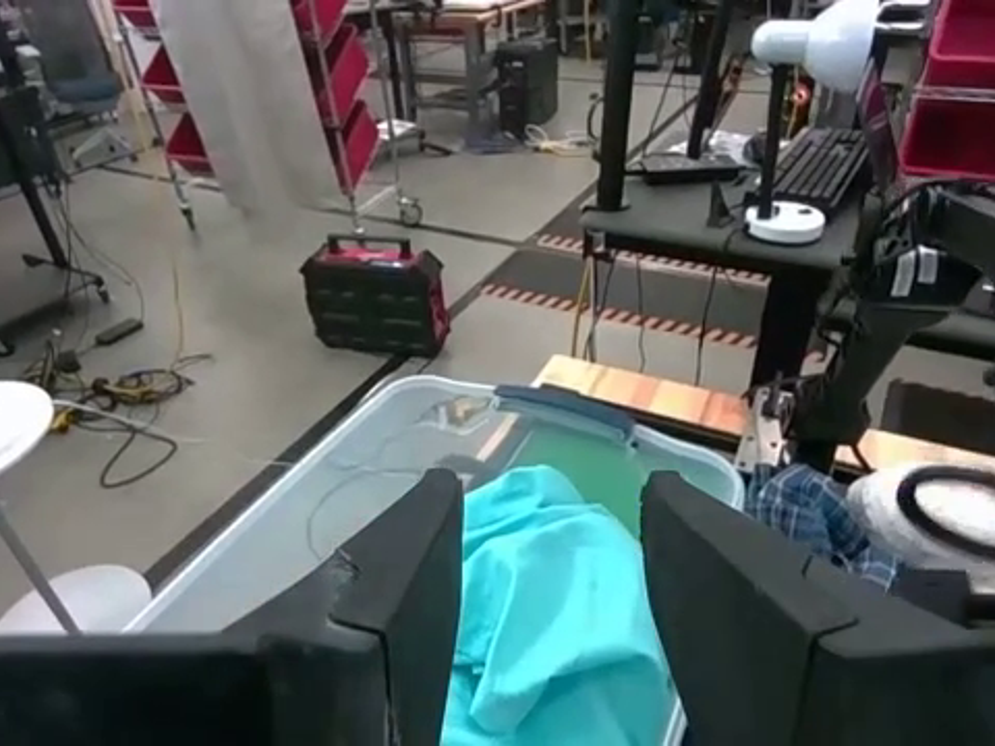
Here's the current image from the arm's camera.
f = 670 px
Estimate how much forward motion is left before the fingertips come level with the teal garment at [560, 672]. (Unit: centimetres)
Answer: 25.2
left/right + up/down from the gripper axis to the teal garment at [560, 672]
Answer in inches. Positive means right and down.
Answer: [1.4, 10.9]
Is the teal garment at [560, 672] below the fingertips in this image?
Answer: yes
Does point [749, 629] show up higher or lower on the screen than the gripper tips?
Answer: lower
